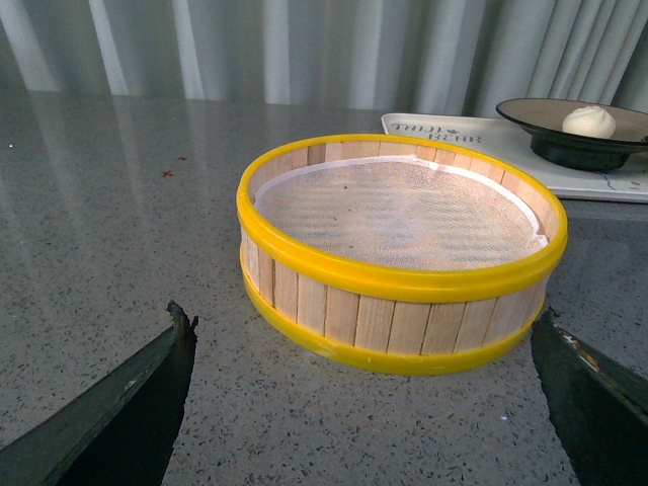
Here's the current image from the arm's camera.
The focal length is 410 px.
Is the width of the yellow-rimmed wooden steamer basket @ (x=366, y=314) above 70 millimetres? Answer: Yes
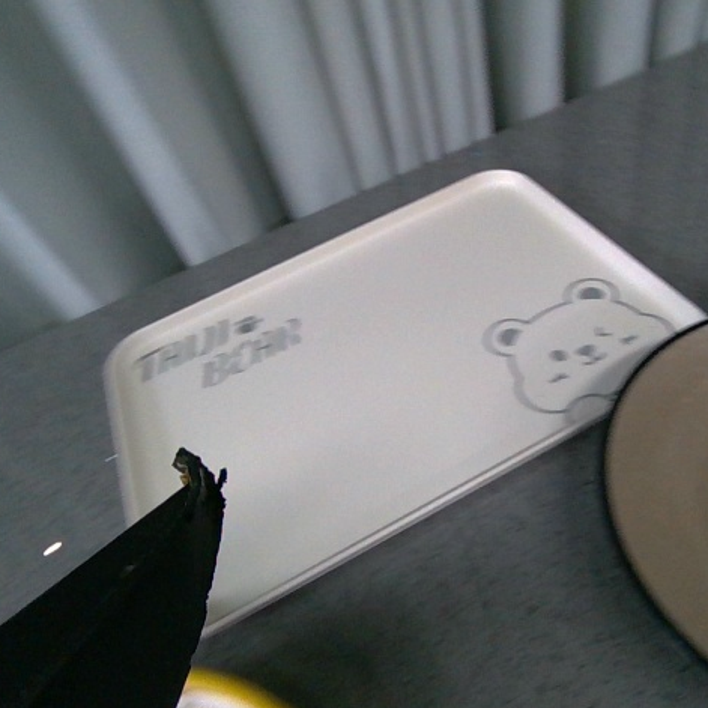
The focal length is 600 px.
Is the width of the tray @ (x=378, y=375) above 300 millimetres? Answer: Yes
